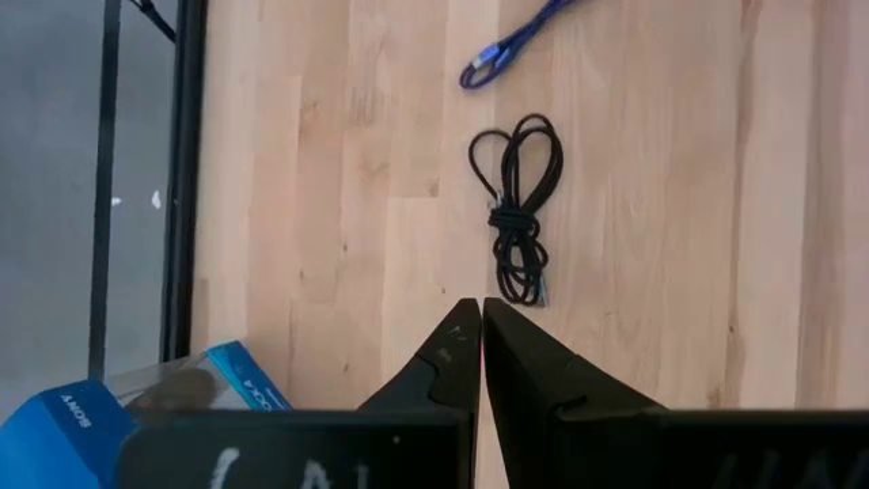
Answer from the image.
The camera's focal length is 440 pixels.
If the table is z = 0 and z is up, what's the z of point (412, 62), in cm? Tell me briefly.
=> Relative to the table, the height of point (412, 62) is 0.0 cm.
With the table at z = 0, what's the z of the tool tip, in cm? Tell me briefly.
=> The fingertips are 26.4 cm off the table.
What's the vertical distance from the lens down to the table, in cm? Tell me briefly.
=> The lens's height over the table is 37.4 cm.
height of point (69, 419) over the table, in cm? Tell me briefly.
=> Relative to the table, the height of point (69, 419) is 16.7 cm.
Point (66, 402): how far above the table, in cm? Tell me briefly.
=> Relative to the table, the height of point (66, 402) is 16.2 cm.
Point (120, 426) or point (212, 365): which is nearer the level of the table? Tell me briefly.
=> Of point (120, 426) and point (212, 365), point (212, 365) is lower.
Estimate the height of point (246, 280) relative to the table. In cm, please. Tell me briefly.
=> Measured up from the table, point (246, 280) is at 0.0 cm.
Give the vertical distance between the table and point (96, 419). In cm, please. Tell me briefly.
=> Measured up from the table, point (96, 419) is at 15.5 cm.
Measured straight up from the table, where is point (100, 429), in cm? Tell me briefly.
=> Measured up from the table, point (100, 429) is at 15.7 cm.
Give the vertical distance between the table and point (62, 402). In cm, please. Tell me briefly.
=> Measured up from the table, point (62, 402) is at 16.4 cm.
